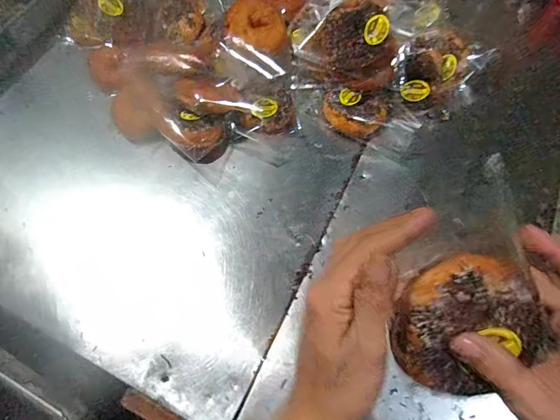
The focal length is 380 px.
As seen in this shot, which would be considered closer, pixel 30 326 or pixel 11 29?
pixel 30 326

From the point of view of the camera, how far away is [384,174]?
60.1 cm

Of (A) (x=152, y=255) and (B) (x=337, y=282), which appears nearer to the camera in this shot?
(B) (x=337, y=282)

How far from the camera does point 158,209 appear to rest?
57.1cm

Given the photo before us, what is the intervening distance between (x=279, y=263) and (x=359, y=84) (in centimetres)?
30.7

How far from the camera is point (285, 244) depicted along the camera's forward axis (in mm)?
538

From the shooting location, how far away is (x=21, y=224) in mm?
524

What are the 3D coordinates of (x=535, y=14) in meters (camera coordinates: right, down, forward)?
(0.515, -0.396, 0.800)

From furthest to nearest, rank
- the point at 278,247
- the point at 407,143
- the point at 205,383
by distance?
1. the point at 407,143
2. the point at 278,247
3. the point at 205,383

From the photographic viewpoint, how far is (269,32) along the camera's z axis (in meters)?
0.586

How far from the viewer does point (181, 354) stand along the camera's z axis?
482mm

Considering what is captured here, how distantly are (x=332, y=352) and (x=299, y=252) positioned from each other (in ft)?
1.017

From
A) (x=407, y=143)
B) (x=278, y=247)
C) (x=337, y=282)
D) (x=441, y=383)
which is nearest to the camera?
(x=337, y=282)

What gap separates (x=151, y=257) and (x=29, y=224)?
0.182 meters

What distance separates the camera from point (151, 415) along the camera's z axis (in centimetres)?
47.5

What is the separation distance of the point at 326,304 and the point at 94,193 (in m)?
0.467

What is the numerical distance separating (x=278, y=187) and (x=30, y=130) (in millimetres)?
422

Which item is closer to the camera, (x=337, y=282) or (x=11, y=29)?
(x=337, y=282)

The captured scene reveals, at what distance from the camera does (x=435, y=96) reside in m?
0.608

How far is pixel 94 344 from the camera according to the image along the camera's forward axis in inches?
18.83

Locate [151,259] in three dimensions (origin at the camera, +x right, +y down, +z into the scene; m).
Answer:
(-0.187, 0.071, 0.540)

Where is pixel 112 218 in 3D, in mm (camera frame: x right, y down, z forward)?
(-253, 12, 559)

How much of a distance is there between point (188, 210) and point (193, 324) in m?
0.167
